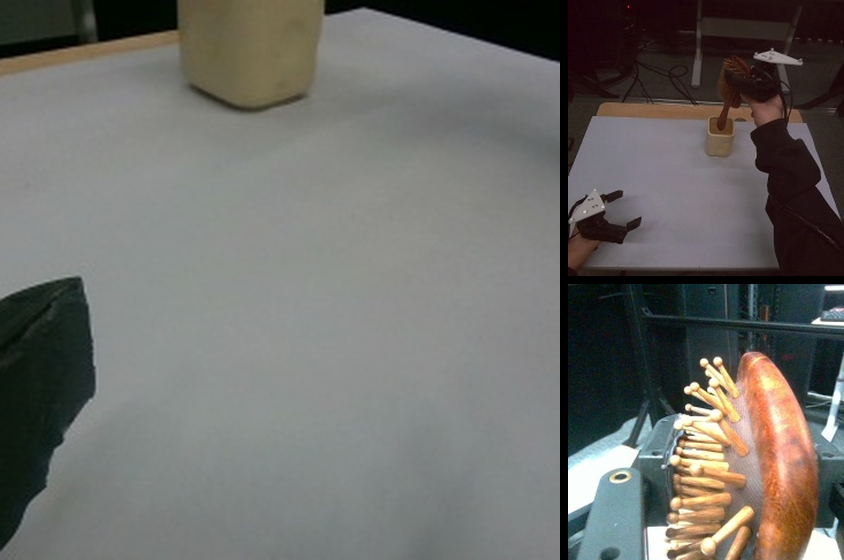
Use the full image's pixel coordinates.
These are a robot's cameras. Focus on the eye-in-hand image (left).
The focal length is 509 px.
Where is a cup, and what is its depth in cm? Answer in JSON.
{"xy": [248, 47], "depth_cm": 33.2}
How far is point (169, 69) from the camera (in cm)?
41.9
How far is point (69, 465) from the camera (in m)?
0.15
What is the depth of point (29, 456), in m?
0.07
